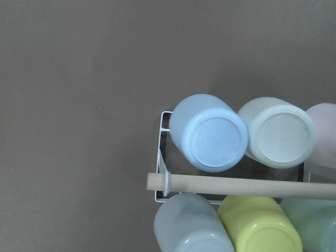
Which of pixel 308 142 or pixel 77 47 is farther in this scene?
pixel 77 47

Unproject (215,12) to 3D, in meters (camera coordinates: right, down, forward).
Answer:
(0.072, -0.174, 0.367)

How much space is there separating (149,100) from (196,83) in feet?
0.25

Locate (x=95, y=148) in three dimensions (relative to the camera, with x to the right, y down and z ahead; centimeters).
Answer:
(-10.6, 3.0, 35.8)

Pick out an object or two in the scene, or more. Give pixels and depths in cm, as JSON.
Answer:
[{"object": "blue cup", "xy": [212, 133], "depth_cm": 23.6}]

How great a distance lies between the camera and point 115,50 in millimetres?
358

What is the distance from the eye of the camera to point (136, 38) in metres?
0.36

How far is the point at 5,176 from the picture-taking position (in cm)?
35.0

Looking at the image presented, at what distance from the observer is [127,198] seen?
1.185 ft

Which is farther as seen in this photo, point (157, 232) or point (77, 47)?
point (77, 47)

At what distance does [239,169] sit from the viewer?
1.215ft

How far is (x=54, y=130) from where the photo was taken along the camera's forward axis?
0.35 m

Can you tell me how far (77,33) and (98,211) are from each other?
0.859 feet

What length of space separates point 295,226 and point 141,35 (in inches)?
12.40

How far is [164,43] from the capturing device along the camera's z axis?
36.3 cm

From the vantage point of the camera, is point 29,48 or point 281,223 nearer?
point 281,223

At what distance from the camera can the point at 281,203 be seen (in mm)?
283

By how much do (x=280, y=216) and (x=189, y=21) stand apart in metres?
0.29
